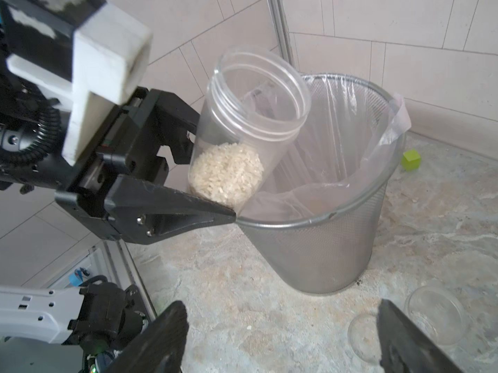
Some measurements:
How far do I need to slide sideways to line up with the jar at (226, 182)?
39 millimetres to the left
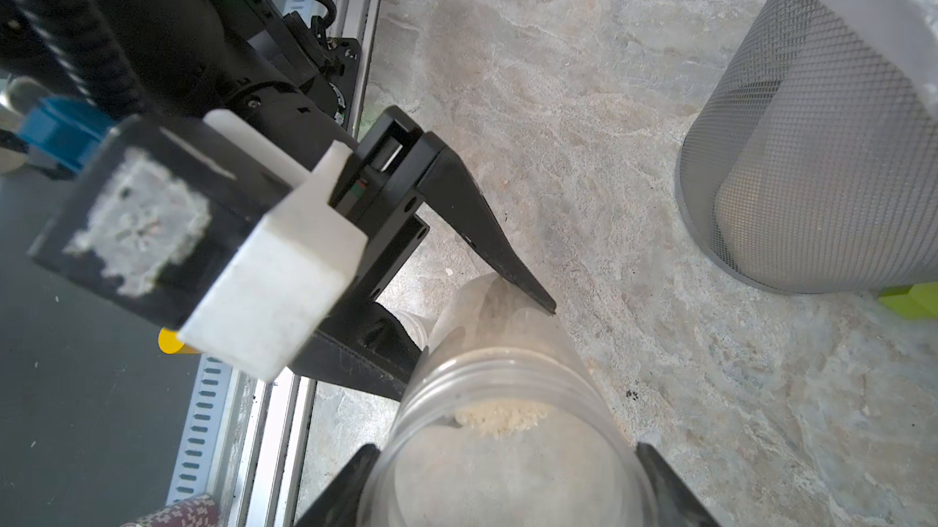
How far do I need to slide sideways to line up with the small green block at (922, 301)?
378 millimetres to the right
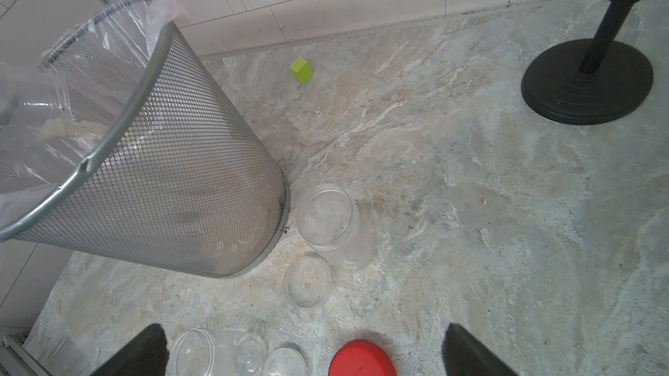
How far do I need to slide sideways to line up with the black stand at (587, 83)?
334 millimetres to the right
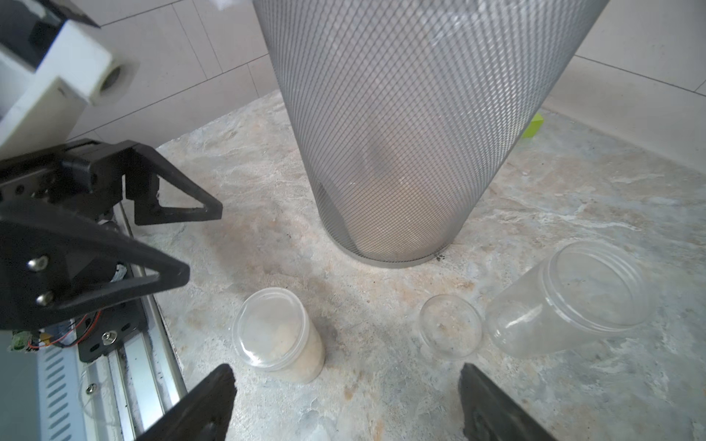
How far do I need to slide sideways to line up with the lid at (270, 325)?
54 millimetres to the left
